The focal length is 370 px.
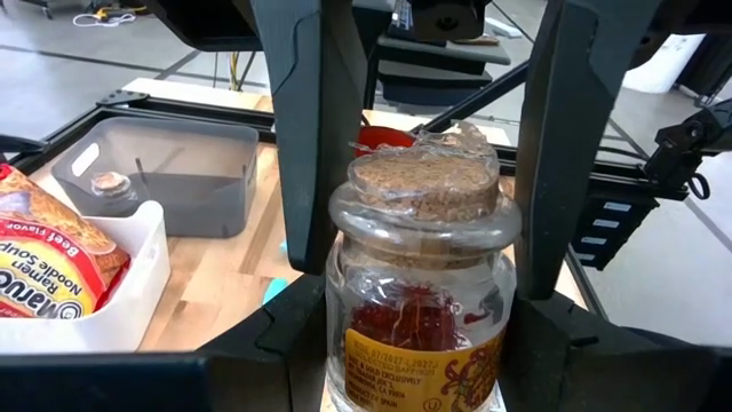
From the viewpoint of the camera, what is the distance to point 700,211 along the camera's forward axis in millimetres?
2232

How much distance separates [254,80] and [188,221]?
8.654 ft

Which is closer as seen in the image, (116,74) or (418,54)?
(418,54)

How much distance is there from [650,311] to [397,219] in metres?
1.974

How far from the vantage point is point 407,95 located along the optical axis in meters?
1.148

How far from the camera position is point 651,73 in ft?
11.805

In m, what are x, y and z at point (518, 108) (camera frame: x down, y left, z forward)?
(-0.817, -1.205, 2.974)

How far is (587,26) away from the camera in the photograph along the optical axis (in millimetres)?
62

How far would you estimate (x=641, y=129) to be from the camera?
3032mm

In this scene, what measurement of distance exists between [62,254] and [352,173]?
14.02 inches

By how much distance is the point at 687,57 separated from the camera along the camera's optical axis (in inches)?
136.75

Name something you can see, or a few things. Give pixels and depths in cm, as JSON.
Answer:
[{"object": "jar", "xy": [421, 285], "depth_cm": 6.6}]

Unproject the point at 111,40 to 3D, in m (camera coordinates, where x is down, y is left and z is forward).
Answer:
(-1.529, 2.335, 3.317)

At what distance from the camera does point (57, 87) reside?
99.84 inches

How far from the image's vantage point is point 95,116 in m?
0.598

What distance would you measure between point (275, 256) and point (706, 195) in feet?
2.370

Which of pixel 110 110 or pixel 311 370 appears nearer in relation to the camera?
pixel 311 370
